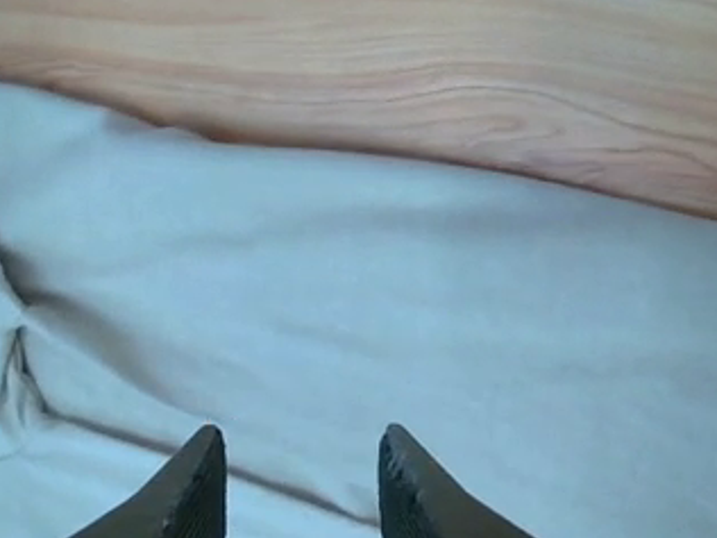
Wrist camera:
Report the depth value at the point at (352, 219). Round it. The camera is 27cm from the point at (352, 219).
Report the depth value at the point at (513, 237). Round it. The camera is 24cm from the point at (513, 237).
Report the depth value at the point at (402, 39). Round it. The camera is 25cm from the point at (402, 39).
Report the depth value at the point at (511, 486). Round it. The camera is 26cm from the point at (511, 486).
